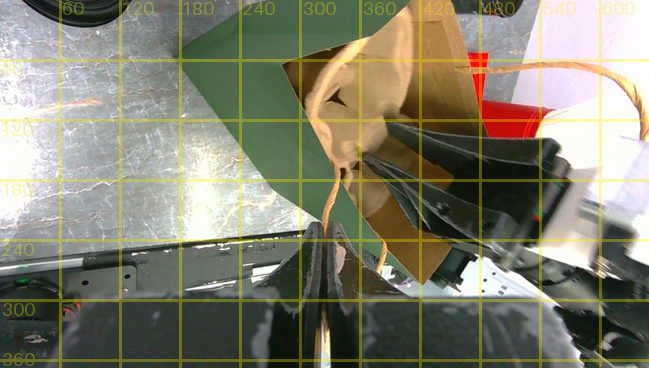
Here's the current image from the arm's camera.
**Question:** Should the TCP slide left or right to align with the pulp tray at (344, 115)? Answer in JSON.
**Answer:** {"result": "right"}

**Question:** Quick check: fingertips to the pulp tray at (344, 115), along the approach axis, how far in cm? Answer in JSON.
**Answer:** {"result_cm": 13.3}

